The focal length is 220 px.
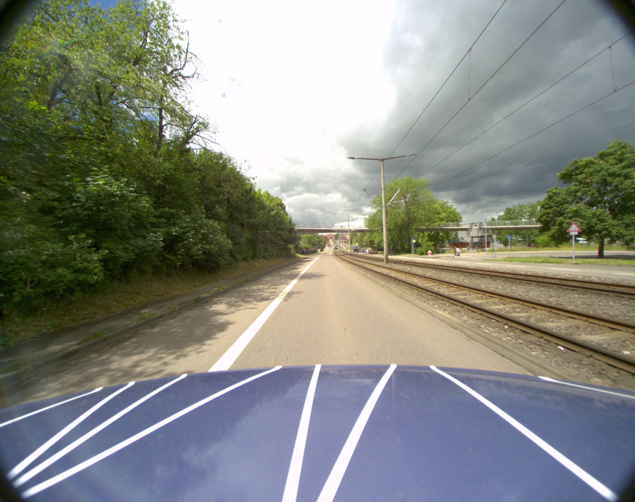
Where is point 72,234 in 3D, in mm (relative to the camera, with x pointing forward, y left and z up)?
(5338, 5901, 461)

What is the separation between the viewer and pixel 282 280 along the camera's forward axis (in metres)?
13.2

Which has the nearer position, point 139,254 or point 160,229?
point 139,254

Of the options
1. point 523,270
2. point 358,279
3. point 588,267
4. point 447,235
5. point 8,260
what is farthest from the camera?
point 447,235

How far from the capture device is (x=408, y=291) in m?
8.80

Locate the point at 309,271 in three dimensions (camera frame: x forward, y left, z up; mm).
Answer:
(18331, 770, -1485)

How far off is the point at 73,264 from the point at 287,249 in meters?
33.0

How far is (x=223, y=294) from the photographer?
8826mm

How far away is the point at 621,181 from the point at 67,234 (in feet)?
123

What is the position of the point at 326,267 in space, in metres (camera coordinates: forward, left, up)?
(21.75, -0.73, -1.34)

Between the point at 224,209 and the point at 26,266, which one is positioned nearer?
the point at 26,266

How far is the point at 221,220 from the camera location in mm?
12581

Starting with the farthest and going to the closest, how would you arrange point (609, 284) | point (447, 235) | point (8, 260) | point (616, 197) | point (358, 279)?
1. point (447, 235)
2. point (616, 197)
3. point (358, 279)
4. point (609, 284)
5. point (8, 260)

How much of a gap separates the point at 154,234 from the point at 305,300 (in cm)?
581

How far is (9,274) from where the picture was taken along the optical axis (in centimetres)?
388

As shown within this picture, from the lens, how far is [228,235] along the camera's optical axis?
50.0 ft

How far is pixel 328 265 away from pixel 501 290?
57.5 ft

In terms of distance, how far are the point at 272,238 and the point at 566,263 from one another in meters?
27.5

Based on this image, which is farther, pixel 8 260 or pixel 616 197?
pixel 616 197

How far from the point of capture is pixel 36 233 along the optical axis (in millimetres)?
4995

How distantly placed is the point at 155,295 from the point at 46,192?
385 centimetres

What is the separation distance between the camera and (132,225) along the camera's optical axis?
716cm

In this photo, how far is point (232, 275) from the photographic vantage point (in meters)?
14.1
